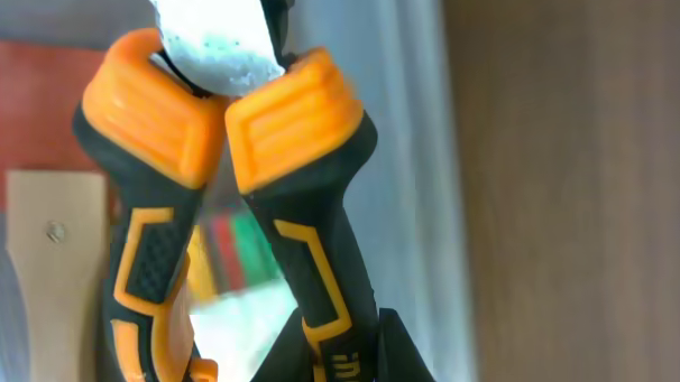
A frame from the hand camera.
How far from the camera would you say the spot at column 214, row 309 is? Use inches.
6.1 inches.
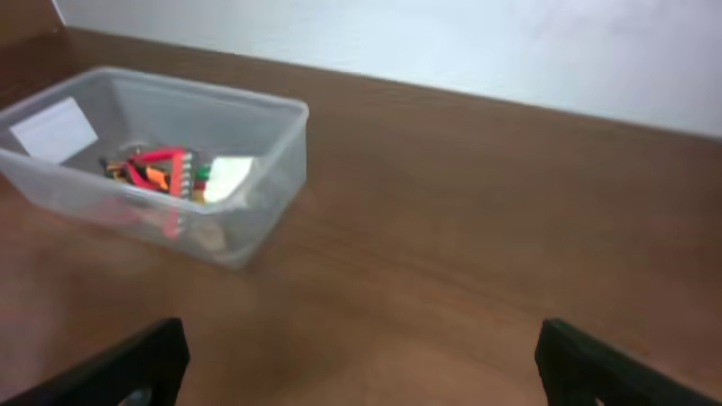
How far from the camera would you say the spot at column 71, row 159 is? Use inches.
18.7 inches.
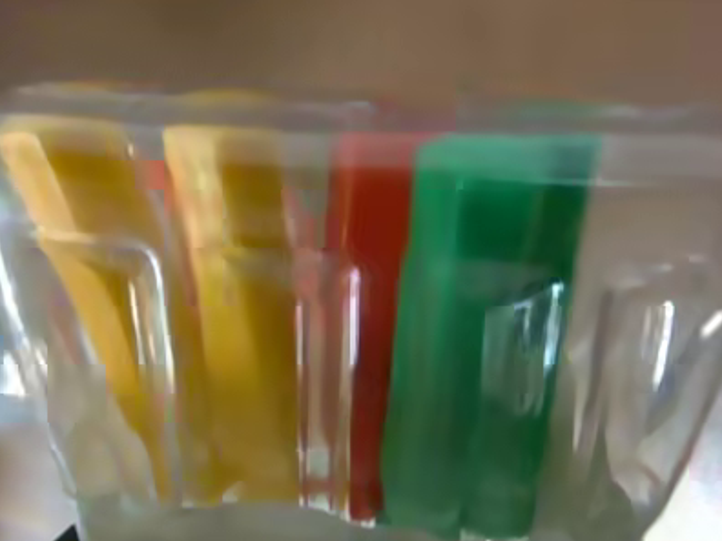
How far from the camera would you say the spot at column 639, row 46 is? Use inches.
8.9 inches.
